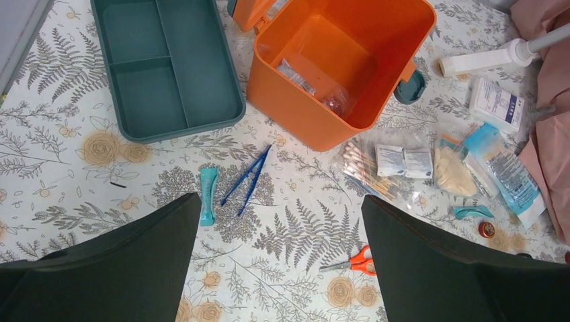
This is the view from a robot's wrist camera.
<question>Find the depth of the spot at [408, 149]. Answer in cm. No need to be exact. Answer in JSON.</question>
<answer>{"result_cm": 46}</answer>
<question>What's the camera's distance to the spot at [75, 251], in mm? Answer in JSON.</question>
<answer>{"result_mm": 76}</answer>
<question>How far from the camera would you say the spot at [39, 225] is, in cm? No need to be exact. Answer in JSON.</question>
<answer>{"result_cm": 33}</answer>
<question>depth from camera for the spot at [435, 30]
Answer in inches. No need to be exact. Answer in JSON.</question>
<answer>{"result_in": 21}</answer>
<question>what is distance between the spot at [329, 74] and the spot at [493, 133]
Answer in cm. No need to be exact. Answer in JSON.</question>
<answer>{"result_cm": 32}</answer>
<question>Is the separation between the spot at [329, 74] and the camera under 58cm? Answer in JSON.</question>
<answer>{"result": true}</answer>
